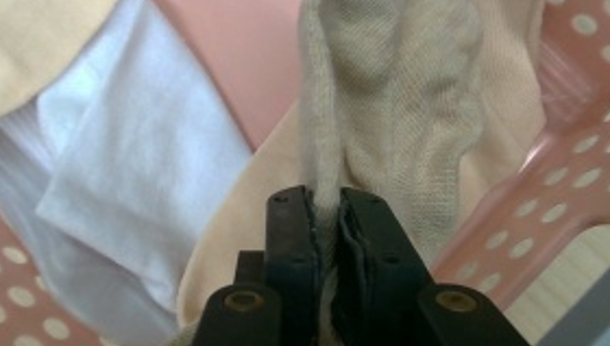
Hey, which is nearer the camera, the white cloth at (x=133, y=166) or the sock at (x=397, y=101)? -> That would be the sock.
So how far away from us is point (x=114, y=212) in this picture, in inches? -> Point (x=114, y=212) sits about 6.0 in away.
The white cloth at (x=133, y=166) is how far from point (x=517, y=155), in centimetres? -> They're about 13.7 cm apart.
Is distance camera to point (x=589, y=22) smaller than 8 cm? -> no
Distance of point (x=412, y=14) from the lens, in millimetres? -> Roughly 135 mm.
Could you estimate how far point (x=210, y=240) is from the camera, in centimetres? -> 17.0 cm, roughly.
